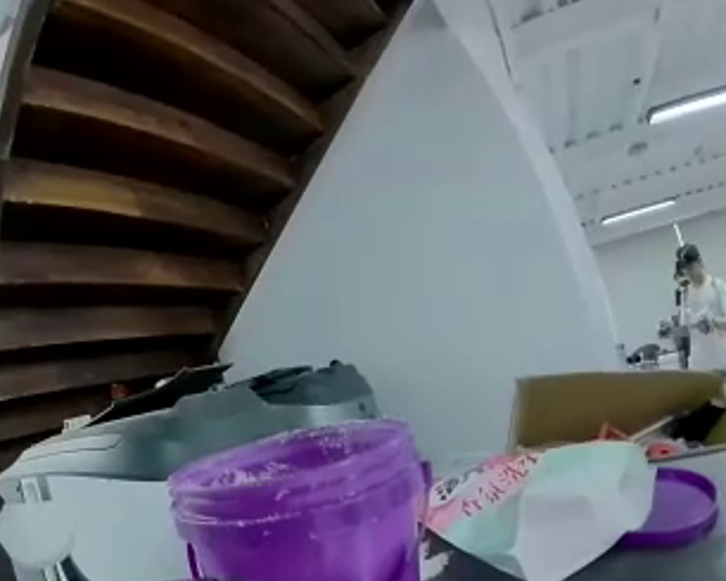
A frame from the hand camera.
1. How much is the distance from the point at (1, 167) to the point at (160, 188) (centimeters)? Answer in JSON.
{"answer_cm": 61.6}
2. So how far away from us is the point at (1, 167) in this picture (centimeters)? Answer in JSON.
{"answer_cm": 65.8}
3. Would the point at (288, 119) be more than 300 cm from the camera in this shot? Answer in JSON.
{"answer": false}
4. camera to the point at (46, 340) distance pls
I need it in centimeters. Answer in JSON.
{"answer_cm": 101.6}
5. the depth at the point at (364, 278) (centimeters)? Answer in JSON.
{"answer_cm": 161.2}
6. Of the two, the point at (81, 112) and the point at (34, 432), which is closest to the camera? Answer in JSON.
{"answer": "point at (81, 112)"}
